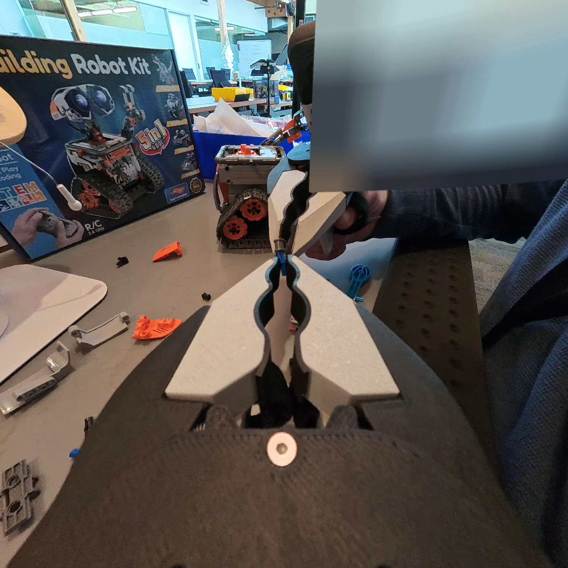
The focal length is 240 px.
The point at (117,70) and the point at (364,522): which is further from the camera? point at (117,70)
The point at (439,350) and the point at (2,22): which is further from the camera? point at (2,22)
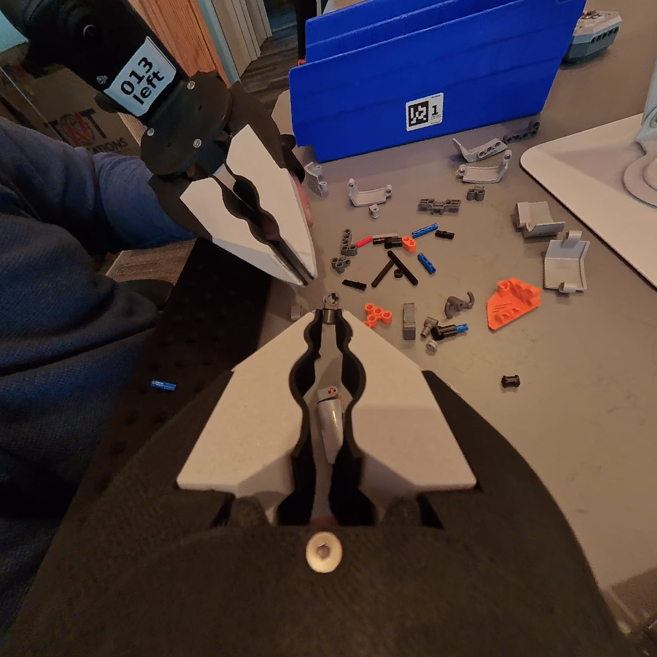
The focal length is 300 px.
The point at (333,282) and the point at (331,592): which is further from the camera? point at (333,282)
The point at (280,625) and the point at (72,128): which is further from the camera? point at (72,128)
